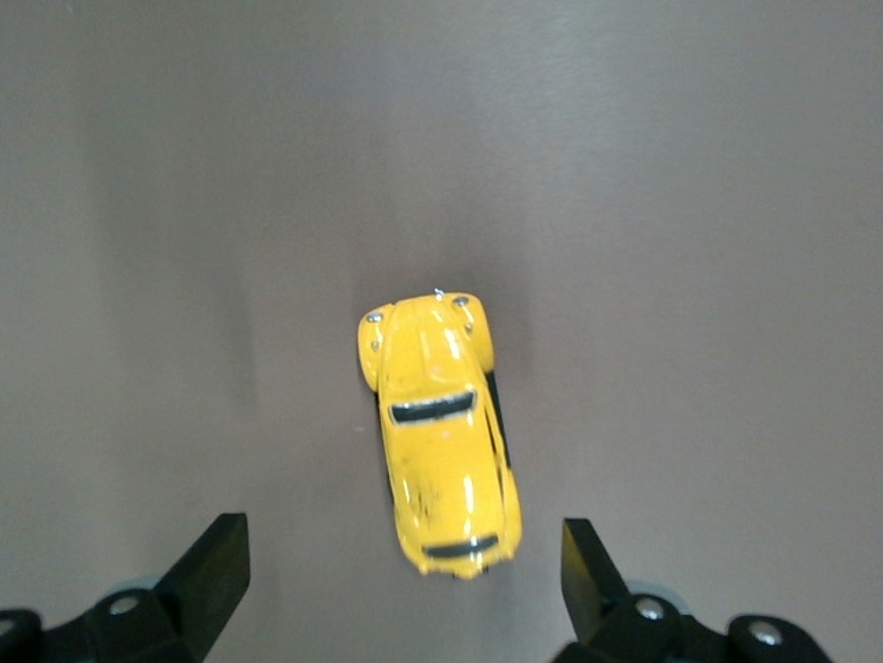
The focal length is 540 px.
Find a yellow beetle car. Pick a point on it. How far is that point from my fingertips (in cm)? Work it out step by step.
Where the fingertips would meet: pixel (409, 528), depth ≈ 16.4 cm
Yellow beetle car: pixel (424, 346), depth ≈ 17.7 cm
Forward = object depth - fingertip depth = 17.7 - 16.4 = 1.3 cm
Right of the fingertips ≈ 0.4 cm
Down from the fingertips ≈ -5.6 cm
Total distance = sqrt(forward^2 + right^2 + down^2) = sqrt(1.3^2 + 0.4^2 + (-5.6)^2) = 5.8 cm
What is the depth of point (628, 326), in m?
0.208
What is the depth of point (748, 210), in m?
0.205
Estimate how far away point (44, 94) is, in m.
0.205
